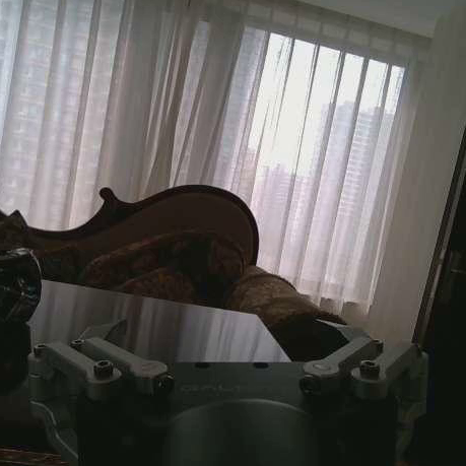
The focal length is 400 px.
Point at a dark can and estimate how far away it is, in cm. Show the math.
Location: (11, 284)
Endpoints: (8, 321), (13, 249)
Size in the image = √((13 - 8)² + (321 - 249)²) = 72 px
Actual size ≈ 9.4 cm
Depth = focal length · actual size / size in the image = 400 · 9.4 / 72 = 52.2 cm
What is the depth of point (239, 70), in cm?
256.7
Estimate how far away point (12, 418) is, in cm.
34.1
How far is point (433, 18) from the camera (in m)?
2.206
